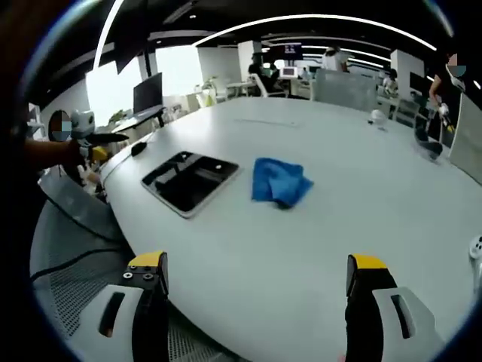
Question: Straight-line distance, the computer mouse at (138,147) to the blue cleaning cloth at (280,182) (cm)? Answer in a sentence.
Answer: The distance from the computer mouse at (138,147) to the blue cleaning cloth at (280,182) is 60.4 centimeters.

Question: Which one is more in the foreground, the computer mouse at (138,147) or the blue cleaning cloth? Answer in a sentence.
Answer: Of the computer mouse at (138,147) and the blue cleaning cloth, the lower depth value goes to the blue cleaning cloth.

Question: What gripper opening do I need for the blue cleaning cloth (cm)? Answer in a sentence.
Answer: The width across the blue cleaning cloth works out to 10.4 centimeters.

